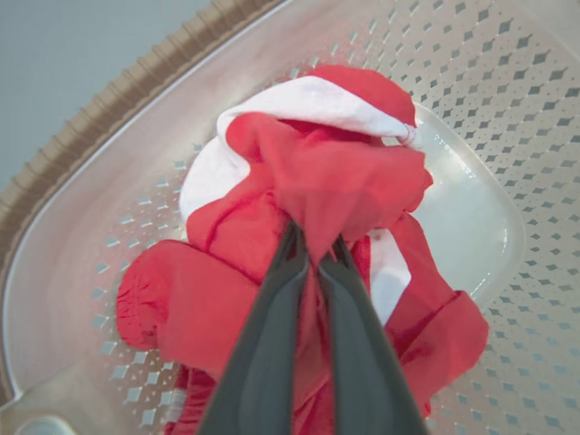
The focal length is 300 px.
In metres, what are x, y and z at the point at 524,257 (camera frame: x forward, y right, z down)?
(0.215, 0.182, 0.031)

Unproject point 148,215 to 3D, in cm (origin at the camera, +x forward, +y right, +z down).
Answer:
(18.2, -8.5, -0.1)

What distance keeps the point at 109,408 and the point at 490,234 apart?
293 millimetres

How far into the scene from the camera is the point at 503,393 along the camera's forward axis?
15.7 centimetres

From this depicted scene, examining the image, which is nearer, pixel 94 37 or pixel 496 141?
pixel 496 141

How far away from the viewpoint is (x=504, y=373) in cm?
16.5

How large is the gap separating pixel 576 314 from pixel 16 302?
0.288 m

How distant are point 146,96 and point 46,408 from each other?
5.35 inches

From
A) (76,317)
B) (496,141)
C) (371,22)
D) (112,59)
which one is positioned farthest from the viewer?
(112,59)

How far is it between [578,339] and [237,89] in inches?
9.16

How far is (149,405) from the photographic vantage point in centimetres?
15.1

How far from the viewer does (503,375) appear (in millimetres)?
165

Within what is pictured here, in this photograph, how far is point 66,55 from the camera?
0.299m

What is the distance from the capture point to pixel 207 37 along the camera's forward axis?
0.128 meters

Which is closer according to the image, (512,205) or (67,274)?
(67,274)

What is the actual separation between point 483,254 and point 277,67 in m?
0.225

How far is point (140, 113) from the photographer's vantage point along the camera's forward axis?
0.135 metres

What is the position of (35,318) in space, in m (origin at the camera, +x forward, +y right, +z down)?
(0.129, -0.113, 0.045)

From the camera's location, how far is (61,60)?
29.9 centimetres

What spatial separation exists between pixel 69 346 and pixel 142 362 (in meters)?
0.039

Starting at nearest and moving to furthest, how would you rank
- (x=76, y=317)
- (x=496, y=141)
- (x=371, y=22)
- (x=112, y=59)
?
(x=76, y=317) < (x=371, y=22) < (x=496, y=141) < (x=112, y=59)

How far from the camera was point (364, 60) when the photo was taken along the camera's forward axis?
0.659 ft

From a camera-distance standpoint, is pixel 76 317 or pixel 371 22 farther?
pixel 371 22
